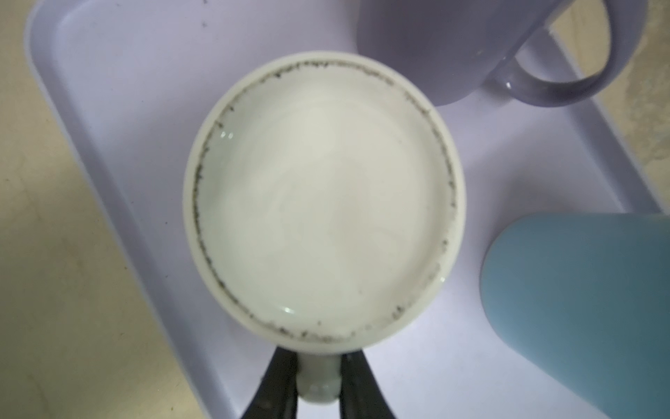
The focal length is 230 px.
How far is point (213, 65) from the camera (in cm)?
14.7
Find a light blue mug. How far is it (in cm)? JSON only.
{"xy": [580, 308], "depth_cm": 8.8}
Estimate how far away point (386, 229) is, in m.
0.064
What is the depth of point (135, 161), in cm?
14.6
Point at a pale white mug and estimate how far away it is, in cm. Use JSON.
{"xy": [323, 203], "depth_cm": 6.5}
